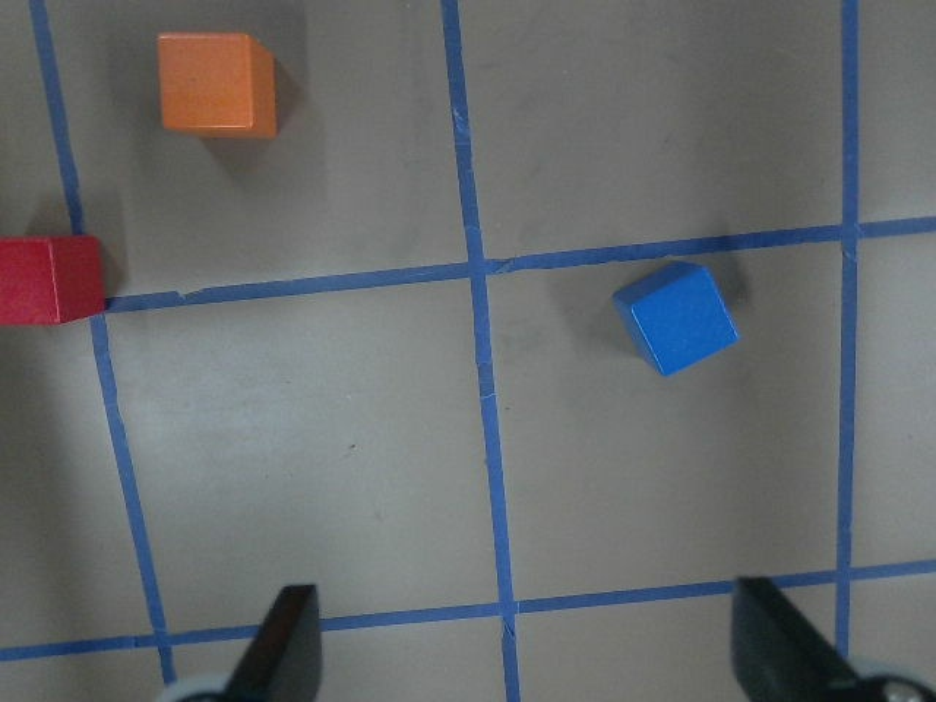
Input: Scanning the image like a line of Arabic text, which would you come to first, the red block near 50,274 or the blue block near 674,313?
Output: The blue block
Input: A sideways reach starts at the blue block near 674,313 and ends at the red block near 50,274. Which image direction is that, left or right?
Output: Left
